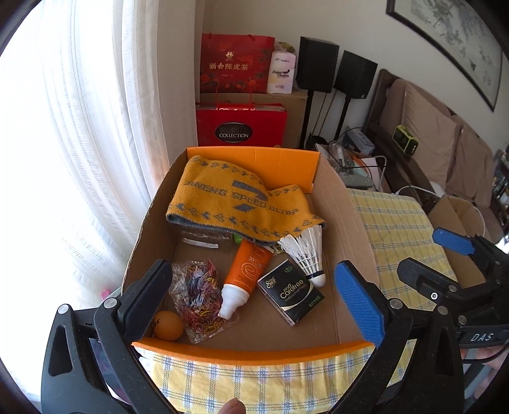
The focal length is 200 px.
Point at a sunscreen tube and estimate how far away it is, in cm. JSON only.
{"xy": [245, 274], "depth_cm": 22.8}
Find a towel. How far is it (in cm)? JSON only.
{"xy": [235, 201], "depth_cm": 26.9}
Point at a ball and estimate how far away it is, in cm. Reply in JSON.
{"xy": [168, 325], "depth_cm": 17.5}
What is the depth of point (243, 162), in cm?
32.9
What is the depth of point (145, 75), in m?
0.189
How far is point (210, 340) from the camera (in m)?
0.195
